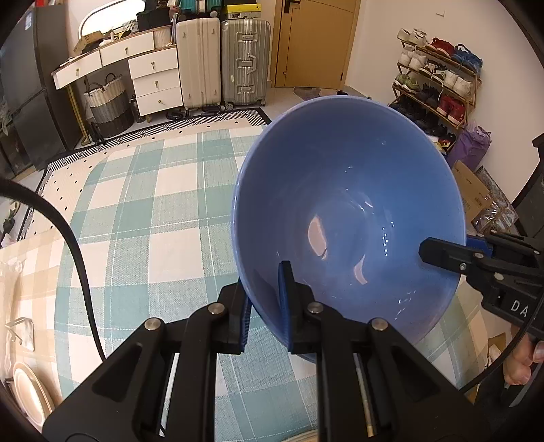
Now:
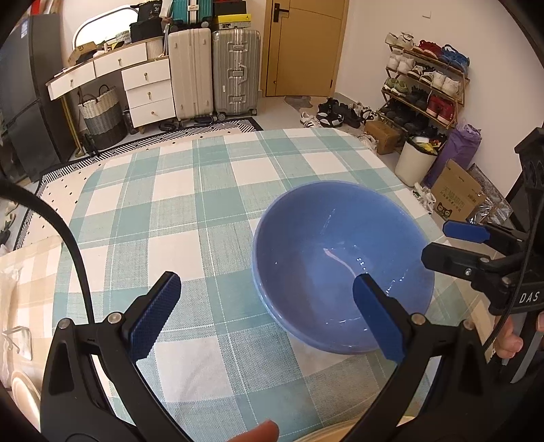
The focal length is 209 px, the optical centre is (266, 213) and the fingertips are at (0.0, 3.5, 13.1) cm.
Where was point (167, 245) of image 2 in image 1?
[168, 242]
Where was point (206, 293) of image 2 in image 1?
[205, 292]
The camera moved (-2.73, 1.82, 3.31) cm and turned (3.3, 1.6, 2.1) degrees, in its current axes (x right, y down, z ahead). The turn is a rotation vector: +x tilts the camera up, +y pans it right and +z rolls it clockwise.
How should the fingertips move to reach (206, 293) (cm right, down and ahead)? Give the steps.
In image 1: (205, 292)
Lens distortion: too large to triangulate
Depth by eye ≈ 27.6 cm
Right of the camera ≈ -8.7 cm
Down from the camera ≈ 11.6 cm
Offset = (right, down, depth) - fingertips = (-8.7, 11.6, 27.6) - (0.0, 3.5, 13.1) = (-8.7, 8.1, 14.5) cm
Between the fingers? no
